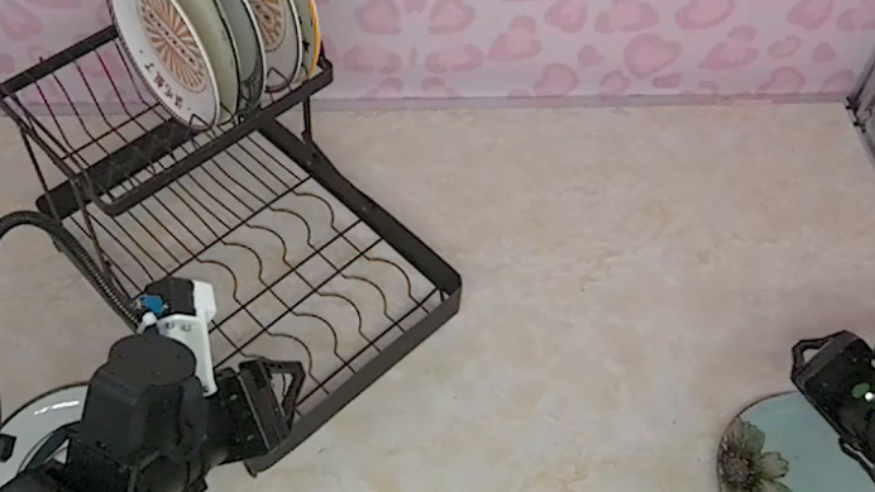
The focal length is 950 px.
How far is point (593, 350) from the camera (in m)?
1.008
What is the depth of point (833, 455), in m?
0.918
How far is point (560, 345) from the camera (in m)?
1.012
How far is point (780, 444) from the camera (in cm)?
92.2
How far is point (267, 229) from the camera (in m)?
1.083
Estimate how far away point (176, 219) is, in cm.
109.4
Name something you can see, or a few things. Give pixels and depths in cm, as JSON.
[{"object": "orange sunburst plate", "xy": [157, 43], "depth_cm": 95.9}]
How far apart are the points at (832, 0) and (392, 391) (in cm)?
71.6
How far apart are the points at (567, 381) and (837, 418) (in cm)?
26.4
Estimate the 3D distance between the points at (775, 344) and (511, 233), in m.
0.305
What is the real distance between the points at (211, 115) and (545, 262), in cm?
43.0
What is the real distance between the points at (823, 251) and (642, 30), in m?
0.337
